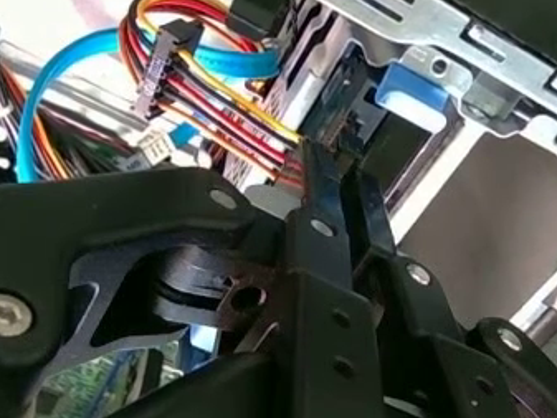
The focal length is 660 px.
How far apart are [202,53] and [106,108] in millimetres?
145

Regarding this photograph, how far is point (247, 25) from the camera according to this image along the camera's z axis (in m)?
0.132

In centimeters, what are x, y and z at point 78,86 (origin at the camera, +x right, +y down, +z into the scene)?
(-9.5, -5.8, 31.5)

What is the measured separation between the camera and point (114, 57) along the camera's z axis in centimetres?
31.3

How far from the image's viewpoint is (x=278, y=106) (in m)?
0.190

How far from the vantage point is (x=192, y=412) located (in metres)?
0.075

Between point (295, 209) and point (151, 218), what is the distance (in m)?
0.039

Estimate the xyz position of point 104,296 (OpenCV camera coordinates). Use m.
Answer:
(-0.026, 0.013, 0.098)

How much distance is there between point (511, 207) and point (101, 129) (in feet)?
0.637

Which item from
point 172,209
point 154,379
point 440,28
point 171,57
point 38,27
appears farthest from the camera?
point 154,379

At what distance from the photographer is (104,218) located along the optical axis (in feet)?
0.305

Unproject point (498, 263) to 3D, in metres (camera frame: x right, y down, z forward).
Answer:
(0.077, 0.019, 0.229)

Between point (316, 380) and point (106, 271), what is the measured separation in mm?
35

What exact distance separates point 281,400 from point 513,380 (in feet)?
0.162

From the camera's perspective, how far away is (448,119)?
15.9 cm

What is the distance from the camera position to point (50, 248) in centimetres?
8.3

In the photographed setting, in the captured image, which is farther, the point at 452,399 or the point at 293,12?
the point at 293,12

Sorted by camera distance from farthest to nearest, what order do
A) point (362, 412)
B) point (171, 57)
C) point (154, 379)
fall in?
point (154, 379) → point (171, 57) → point (362, 412)

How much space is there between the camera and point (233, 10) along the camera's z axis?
0.132 metres

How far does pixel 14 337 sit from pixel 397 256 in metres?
0.078

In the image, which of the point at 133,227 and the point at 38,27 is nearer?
the point at 133,227

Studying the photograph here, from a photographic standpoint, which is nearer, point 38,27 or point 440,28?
point 440,28

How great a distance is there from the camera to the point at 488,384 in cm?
9.4
